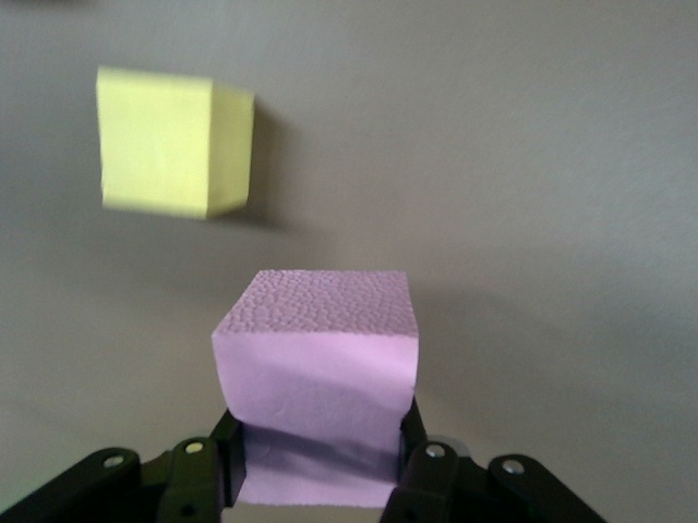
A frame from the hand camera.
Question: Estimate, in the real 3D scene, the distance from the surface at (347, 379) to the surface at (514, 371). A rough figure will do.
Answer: 8 in

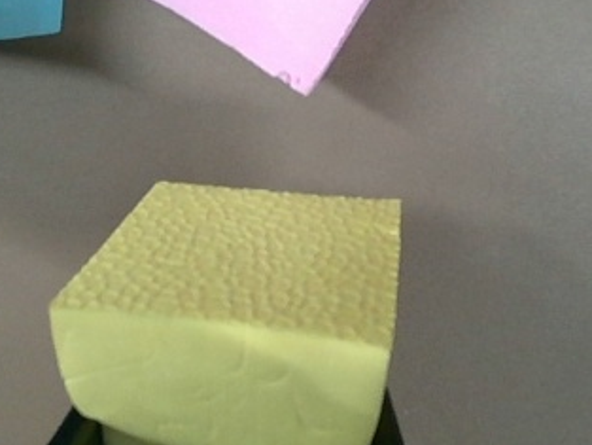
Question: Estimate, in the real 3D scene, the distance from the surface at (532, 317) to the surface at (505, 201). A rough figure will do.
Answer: 2 in

